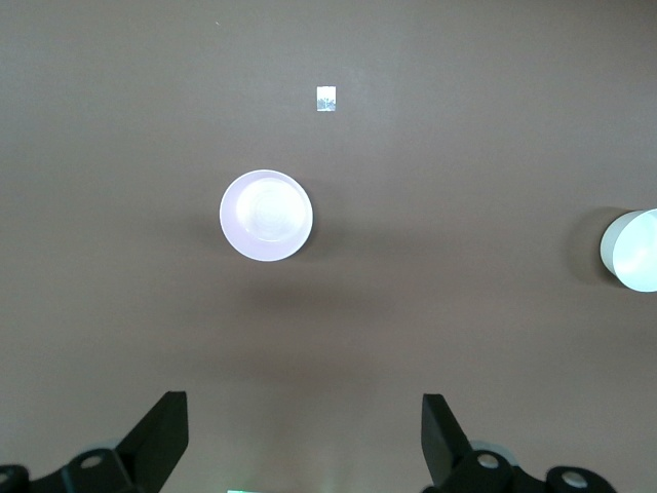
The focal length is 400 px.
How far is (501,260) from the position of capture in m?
0.580

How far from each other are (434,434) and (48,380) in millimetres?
697

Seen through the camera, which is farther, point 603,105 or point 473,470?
point 603,105

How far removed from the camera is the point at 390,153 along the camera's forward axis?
53.9 centimetres

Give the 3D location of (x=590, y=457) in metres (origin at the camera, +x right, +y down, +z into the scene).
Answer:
(0.439, 0.350, 0.669)

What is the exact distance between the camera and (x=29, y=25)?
0.493 m

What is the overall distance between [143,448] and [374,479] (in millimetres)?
663

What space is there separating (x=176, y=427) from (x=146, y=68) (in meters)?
0.506

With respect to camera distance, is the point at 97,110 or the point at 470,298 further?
the point at 470,298

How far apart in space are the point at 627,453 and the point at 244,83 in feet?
2.767

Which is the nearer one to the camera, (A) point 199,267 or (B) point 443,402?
(B) point 443,402

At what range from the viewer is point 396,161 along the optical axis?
0.542 metres

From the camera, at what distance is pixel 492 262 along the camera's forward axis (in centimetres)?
58.1

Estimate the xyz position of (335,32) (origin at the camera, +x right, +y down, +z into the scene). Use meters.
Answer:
(0.004, -0.276, 0.499)

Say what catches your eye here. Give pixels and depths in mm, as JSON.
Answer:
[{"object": "white bowl", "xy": [634, 250], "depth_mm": 551}, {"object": "pink bowl", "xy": [266, 216], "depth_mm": 558}]

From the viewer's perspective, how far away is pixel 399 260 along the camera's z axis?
578mm

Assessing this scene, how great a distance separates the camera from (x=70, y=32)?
1.625 feet

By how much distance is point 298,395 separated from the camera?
0.633 m
